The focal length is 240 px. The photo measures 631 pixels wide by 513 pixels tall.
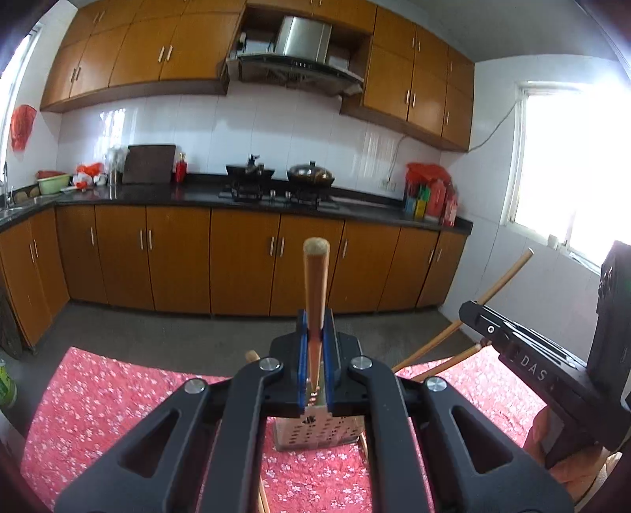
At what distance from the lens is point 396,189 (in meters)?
2.046

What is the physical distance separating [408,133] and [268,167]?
1230 millimetres

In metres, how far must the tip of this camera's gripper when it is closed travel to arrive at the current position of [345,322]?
1.631

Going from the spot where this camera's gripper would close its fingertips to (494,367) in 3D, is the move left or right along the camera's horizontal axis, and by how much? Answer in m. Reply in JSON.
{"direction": "right", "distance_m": 0.502}

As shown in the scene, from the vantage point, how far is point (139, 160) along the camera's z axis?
131.7 cm

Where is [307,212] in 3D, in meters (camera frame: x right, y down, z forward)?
(-0.042, -0.252, 1.323)

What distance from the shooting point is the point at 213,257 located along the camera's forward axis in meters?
1.267

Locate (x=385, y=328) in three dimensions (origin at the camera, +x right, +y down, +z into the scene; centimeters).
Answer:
(52.4, 52.3, 167.8)

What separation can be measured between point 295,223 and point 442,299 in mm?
1525

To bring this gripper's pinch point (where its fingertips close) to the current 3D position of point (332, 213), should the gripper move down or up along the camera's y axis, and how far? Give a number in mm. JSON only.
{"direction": "up", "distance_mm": 285}

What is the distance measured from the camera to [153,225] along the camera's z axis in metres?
1.092

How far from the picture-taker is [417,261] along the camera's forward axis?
1.687 metres

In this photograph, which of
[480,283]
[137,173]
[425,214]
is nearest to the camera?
[137,173]

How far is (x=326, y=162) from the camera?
70.68 inches

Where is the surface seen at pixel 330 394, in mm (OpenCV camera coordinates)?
(5, 44, 69)

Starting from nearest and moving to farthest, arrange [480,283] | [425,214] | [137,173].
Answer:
[137,173], [480,283], [425,214]

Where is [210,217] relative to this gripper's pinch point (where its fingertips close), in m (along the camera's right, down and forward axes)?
(-0.545, -0.247, 1.050)

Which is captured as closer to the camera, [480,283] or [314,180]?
[314,180]

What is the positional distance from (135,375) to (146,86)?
166.3cm

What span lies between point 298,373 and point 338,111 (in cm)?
199.5

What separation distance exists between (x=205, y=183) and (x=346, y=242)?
1084 millimetres

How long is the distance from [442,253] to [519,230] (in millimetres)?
681

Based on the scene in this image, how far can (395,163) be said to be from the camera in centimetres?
195.6

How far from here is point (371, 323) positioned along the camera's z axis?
172.3 centimetres

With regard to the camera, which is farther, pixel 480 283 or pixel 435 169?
pixel 435 169

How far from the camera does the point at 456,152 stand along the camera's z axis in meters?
1.846

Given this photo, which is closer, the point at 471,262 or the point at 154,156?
the point at 154,156
